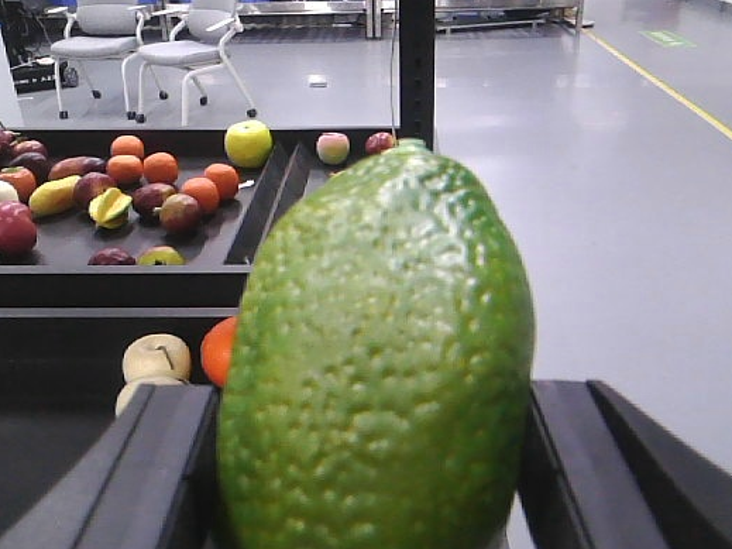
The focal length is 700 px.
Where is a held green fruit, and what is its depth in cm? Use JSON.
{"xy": [377, 381], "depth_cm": 9.7}
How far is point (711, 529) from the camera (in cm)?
7.1
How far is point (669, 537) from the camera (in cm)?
7.8
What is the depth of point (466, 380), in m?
0.10
